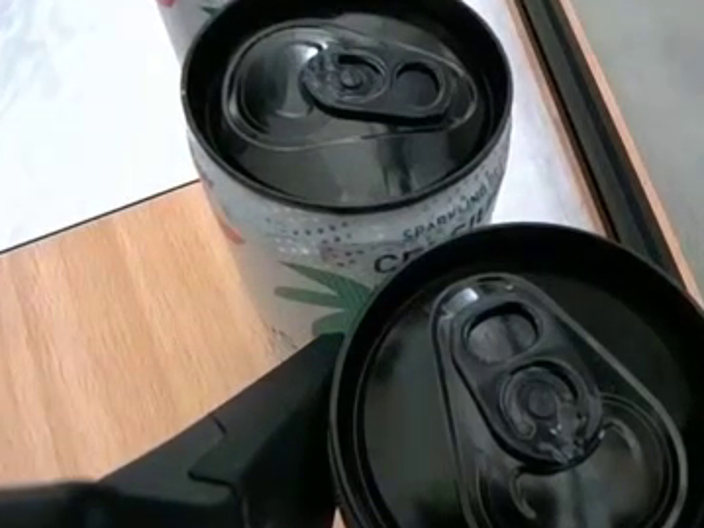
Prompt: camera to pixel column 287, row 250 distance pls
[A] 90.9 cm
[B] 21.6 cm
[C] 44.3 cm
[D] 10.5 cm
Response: D

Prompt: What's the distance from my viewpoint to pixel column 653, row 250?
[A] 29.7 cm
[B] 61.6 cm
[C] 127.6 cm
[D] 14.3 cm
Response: A

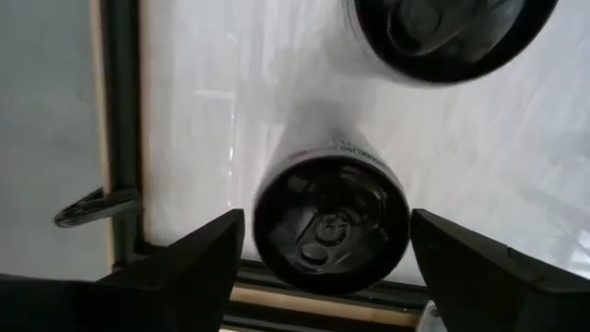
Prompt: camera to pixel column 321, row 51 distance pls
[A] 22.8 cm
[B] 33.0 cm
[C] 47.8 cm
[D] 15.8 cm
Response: A

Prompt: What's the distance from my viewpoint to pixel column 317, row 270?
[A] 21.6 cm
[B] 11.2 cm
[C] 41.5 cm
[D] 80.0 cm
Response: B

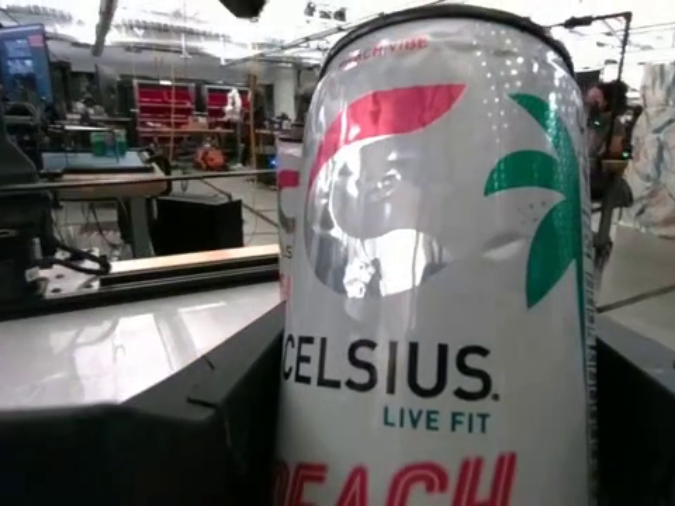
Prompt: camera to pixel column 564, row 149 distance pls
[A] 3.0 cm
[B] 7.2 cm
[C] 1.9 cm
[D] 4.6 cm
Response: B

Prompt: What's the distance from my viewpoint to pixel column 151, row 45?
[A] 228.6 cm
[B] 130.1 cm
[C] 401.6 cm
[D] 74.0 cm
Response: C

